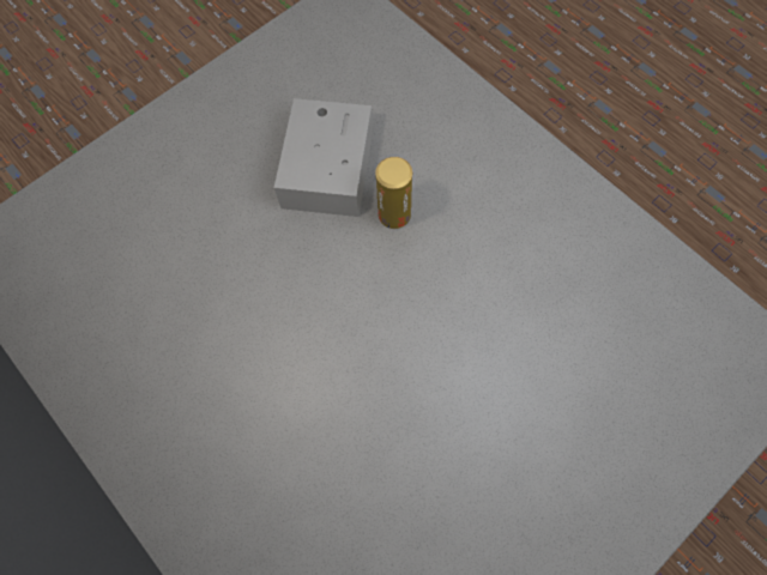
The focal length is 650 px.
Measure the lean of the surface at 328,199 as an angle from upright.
1 deg
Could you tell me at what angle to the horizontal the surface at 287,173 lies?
0 deg
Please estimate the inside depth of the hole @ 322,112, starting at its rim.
0.020 m
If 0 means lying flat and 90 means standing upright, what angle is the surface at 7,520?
90 deg
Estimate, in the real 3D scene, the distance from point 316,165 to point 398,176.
0.156 m
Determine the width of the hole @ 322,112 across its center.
0.017 m
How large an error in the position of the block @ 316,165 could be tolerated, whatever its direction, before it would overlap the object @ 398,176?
0.031 m
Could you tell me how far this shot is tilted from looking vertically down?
22 deg
